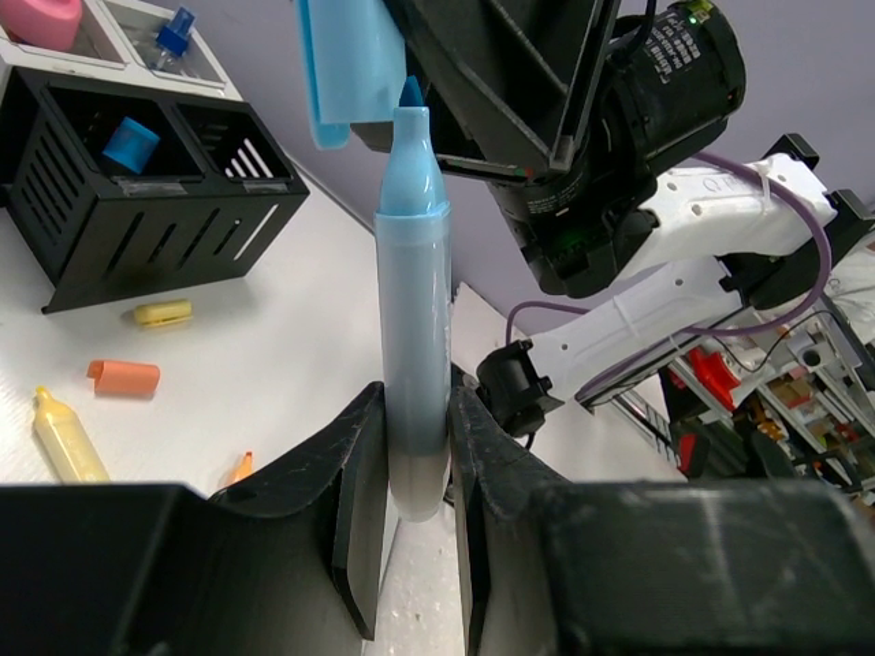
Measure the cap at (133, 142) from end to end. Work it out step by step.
Actual span ≈ 3.3 cm
Opposite edges: (120, 164), (144, 126)
Span in the image = √((144 - 120)² + (164 - 126)²) = 45 px
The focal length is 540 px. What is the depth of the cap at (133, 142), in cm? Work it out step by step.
Distance = focal length × actual span / span in the image = 540 × 3.3 / 45 = 39.6 cm
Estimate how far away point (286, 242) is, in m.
0.626
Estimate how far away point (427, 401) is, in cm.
12.8
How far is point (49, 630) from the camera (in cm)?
2.9
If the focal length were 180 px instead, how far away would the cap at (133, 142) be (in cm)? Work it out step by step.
Distance = focal length × actual span / span in the image = 180 × 3.3 / 45 = 13.2 cm
